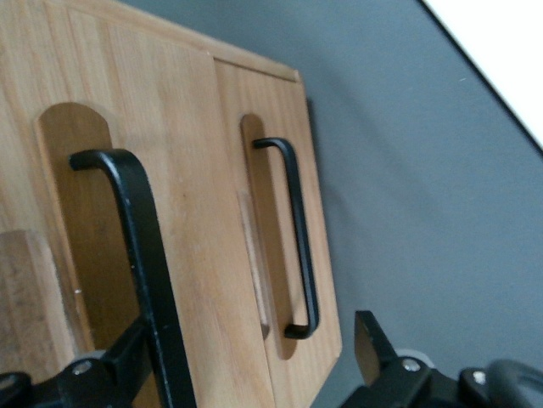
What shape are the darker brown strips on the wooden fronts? They are long and narrow with rounded ends.
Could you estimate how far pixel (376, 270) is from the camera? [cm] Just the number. 37
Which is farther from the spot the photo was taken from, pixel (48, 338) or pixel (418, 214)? pixel (418, 214)
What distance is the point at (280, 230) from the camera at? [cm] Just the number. 28
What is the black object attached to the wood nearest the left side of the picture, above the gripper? a black handle
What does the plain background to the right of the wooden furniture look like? It is a plain blue-grey surface, with a bright white area in the top right corner.
